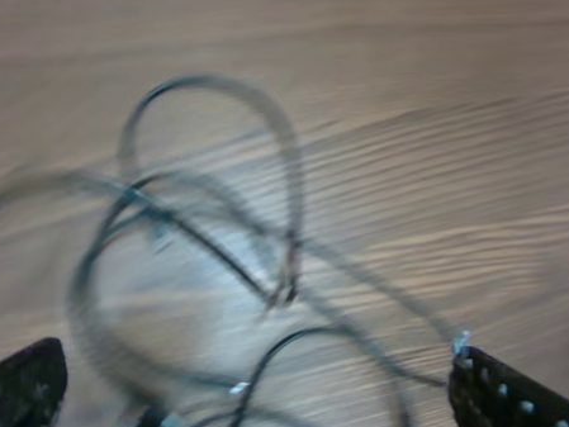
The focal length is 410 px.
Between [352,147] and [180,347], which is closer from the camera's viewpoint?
[180,347]

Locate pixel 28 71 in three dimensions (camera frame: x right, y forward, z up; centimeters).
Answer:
(-21.4, 33.3, 11.9)

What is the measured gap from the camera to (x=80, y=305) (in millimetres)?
298

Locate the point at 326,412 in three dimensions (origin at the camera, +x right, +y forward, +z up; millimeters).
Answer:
(32, 317, -154)

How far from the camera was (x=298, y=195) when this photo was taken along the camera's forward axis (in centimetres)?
35.7

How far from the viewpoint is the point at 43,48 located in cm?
34.1

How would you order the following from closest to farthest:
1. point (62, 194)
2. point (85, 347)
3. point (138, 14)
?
point (85, 347) → point (62, 194) → point (138, 14)

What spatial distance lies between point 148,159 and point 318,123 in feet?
0.504

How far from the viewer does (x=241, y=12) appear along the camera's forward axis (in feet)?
1.285

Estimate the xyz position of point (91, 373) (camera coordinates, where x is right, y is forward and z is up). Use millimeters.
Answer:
(-139, 288, -116)

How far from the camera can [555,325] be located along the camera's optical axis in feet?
1.247

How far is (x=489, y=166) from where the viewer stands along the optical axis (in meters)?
0.407

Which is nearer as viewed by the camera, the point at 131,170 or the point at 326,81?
the point at 131,170

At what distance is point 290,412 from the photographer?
311 mm

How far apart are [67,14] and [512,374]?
416 millimetres

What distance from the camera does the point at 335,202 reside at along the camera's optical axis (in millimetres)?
363

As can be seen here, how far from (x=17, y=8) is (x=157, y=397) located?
13.61 inches

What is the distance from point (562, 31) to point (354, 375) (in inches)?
17.48

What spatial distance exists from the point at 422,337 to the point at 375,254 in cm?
7.9

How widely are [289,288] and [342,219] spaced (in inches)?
3.00

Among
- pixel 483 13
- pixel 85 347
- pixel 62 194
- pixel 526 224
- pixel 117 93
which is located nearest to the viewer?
pixel 85 347

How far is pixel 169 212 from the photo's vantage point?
0.330 metres

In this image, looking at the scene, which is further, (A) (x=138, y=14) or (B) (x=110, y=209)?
(A) (x=138, y=14)
